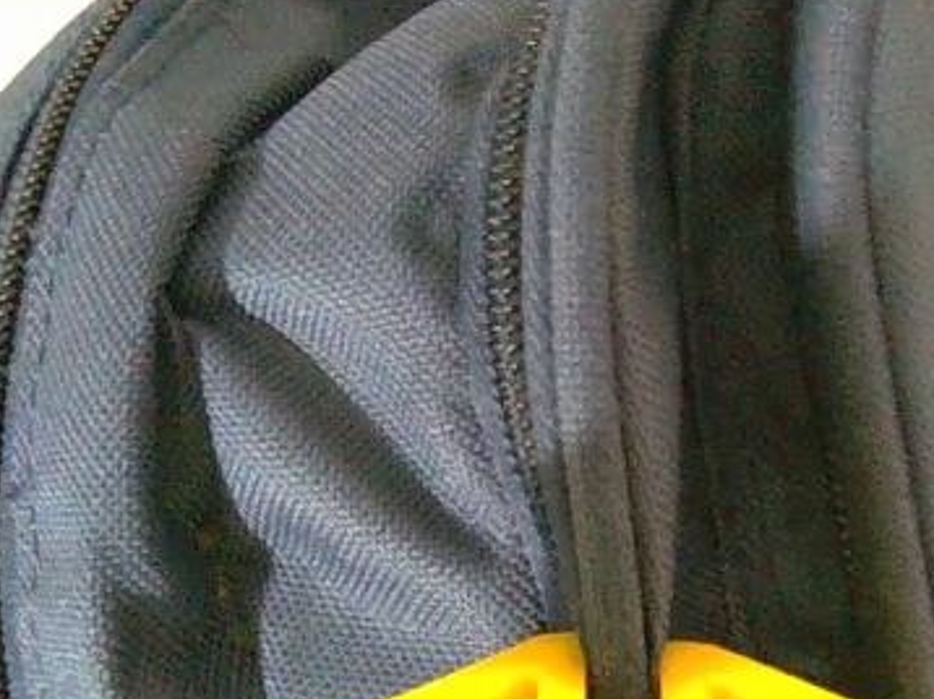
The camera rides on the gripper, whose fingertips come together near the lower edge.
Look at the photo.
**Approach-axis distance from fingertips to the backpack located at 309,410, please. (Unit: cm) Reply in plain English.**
The approach depth from the fingertips to the backpack located at 309,410 is about 1.6 centimetres.

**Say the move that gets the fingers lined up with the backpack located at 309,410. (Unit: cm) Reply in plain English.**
For a straight-on approach to the backpack located at 309,410, shift the end effector 3.1 centimetres left and 2.1 centimetres up.

